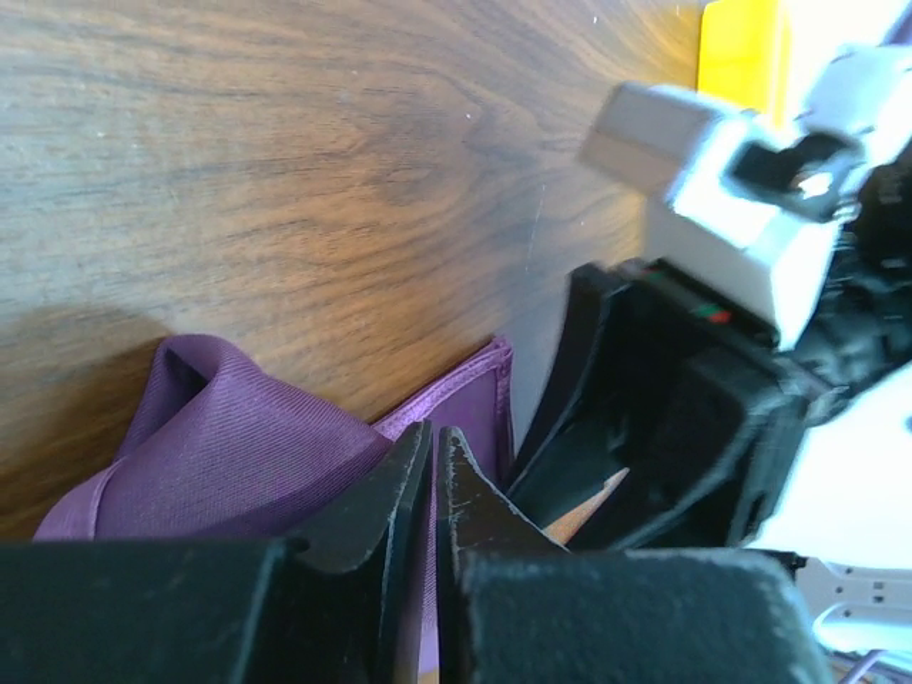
Query: Is the napkin seen at (242,456) left or right of the robot hand?
Result: Left.
